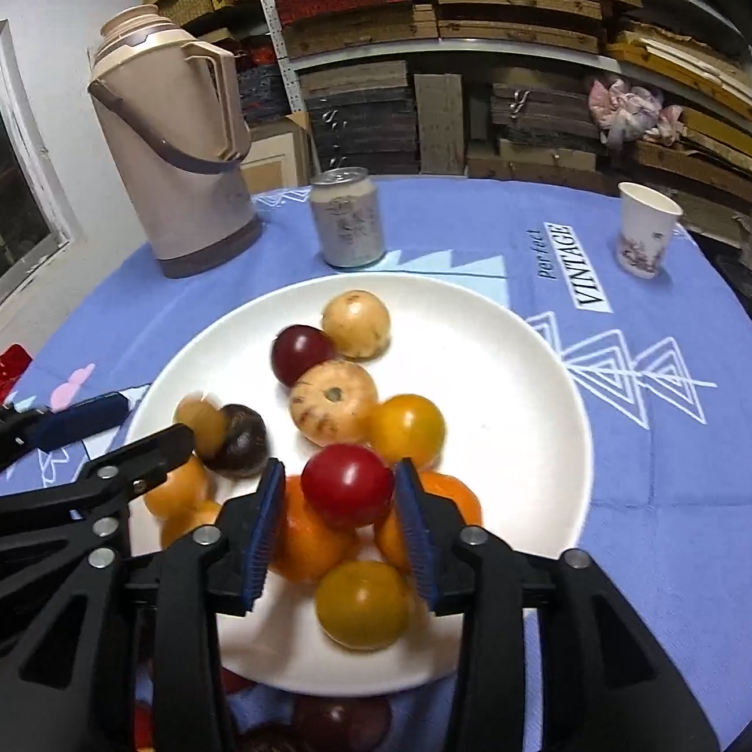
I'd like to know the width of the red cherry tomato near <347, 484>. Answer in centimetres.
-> 2.9 cm.
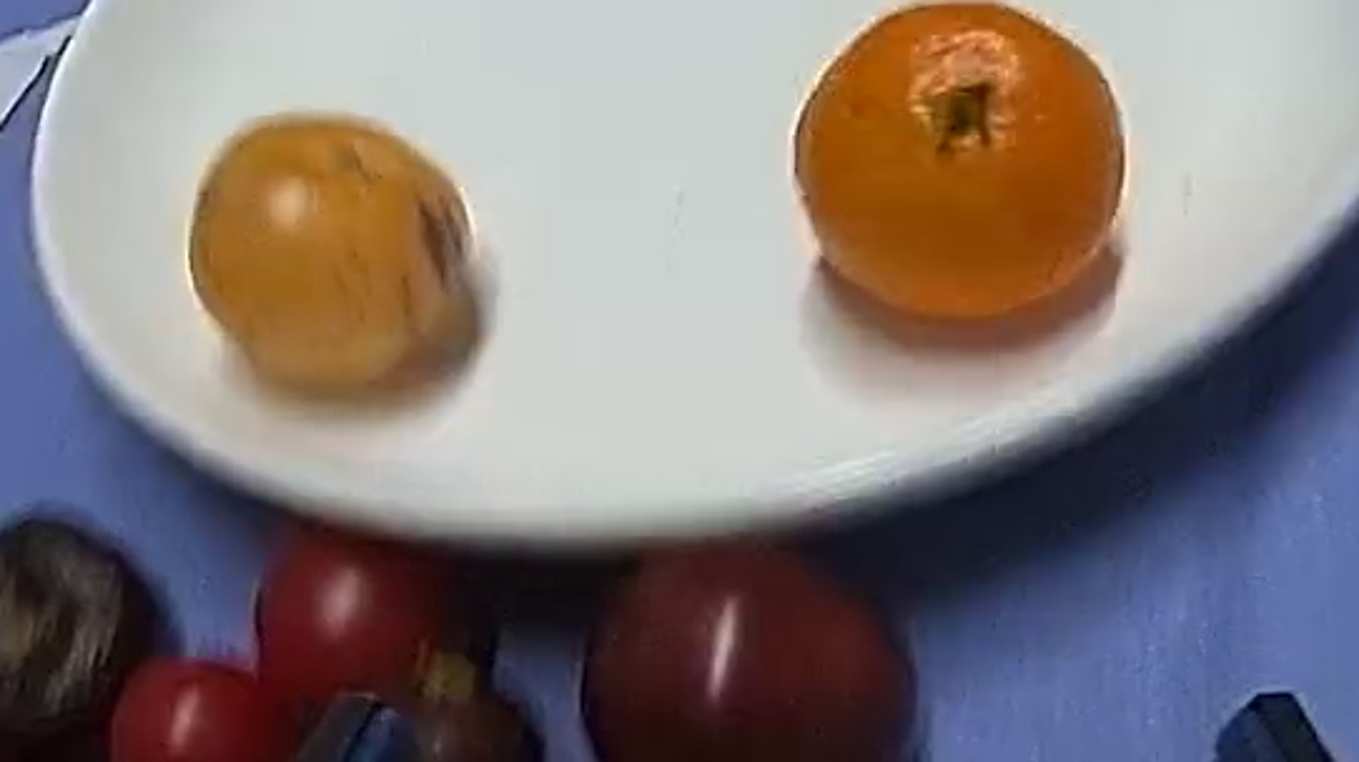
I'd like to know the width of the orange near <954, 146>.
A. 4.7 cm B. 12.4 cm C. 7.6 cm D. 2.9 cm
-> A.
